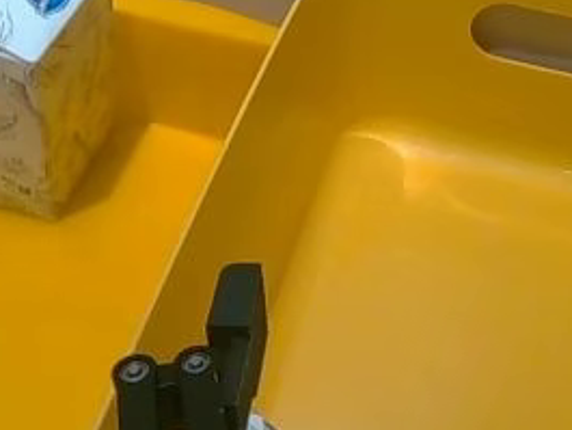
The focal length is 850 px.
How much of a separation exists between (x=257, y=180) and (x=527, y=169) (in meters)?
0.159

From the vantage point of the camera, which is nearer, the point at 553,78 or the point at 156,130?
the point at 553,78

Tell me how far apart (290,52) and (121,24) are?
0.327ft

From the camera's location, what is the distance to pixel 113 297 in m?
0.359

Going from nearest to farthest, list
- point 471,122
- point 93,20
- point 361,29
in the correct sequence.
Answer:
point 93,20, point 361,29, point 471,122

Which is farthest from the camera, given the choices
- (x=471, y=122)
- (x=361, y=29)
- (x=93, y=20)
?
(x=471, y=122)

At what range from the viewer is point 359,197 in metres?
0.388

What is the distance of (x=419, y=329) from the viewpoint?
1.158ft

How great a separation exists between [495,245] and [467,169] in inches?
1.63

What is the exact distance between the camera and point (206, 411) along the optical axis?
0.147 m

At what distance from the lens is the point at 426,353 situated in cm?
34.8

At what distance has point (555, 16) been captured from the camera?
339 millimetres

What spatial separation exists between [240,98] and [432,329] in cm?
13.0

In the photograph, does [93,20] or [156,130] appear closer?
[93,20]

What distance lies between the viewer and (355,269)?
369 millimetres

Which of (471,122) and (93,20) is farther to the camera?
(471,122)

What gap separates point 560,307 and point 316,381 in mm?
109

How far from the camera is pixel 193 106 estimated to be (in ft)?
1.286

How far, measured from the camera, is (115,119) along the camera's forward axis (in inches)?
15.92

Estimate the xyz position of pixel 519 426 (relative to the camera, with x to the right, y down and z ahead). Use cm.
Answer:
(9.1, 8.2, 33.1)

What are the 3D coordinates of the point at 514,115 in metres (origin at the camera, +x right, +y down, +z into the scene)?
(0.105, -0.045, 0.378)

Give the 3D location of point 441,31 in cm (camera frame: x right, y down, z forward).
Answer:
(6.7, -7.9, 35.5)

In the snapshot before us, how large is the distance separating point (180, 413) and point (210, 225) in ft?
0.340
